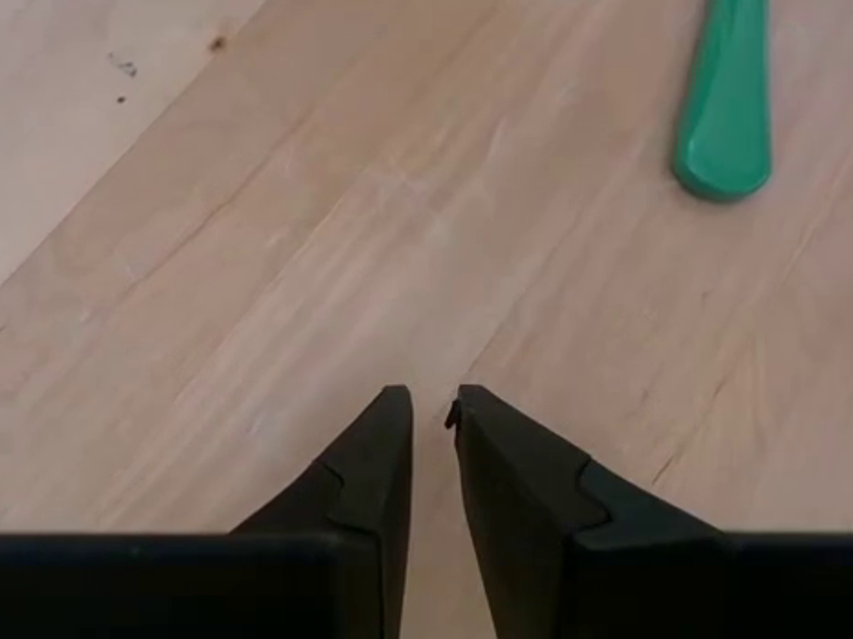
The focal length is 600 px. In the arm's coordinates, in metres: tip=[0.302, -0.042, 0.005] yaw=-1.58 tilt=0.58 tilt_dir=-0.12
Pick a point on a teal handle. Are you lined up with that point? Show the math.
Teal handle: at (725, 127)
Going straight down, the gripper lands at: (419, 423)
Offset right in the image: about 0.074 m
Offset up in the image: about 0.070 m
Image right, in the arm's axes = (cos(yaw), sin(yaw)) = (cos(-1.58), sin(-1.58)) = (-0.009, -1.000)
Image up, in the arm's axes = (-sin(yaw), cos(yaw)) = (1.000, -0.009)
Move = offset right * image right + offset up * image up = 0.074 * (-0.009, -1.000) + 0.070 * (1.000, -0.009) = (0.069, -0.075) m
Goal = tip + move = (0.302, -0.042) + (0.069, -0.075) = (0.371, -0.117) m
Distance to move = sqrt(0.069^2 + (-0.075)^2) = 0.102 m
Lined up (within 0.02 m)? 0.102 >= 0.02, so no
